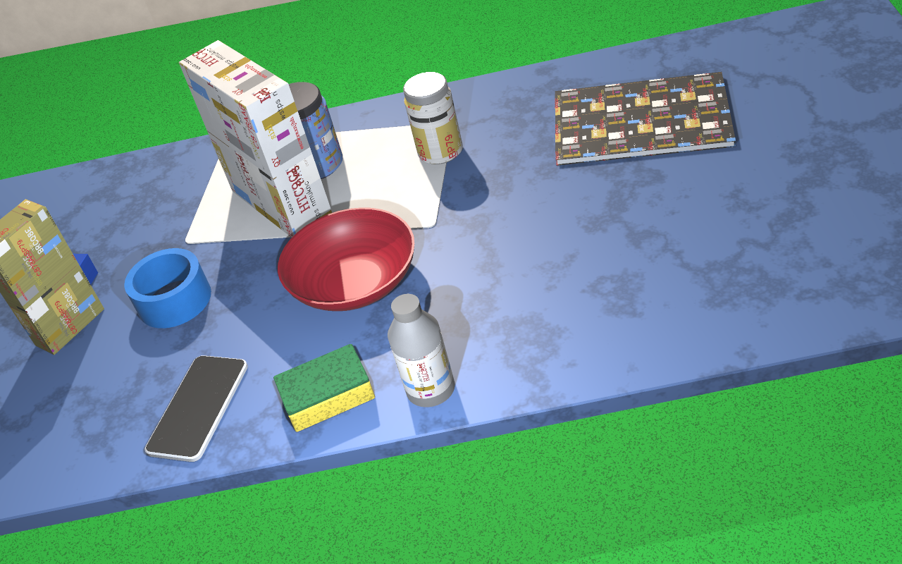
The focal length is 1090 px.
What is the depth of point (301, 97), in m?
1.477
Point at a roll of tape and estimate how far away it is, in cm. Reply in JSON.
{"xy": [164, 274], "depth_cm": 142.6}
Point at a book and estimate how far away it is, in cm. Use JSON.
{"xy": [643, 119], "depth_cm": 148.7}
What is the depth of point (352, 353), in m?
1.233
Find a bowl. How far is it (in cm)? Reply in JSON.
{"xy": [347, 259], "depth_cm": 140.0}
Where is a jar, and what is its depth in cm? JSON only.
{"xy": [433, 118], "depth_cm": 145.1}
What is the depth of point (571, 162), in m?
1.462
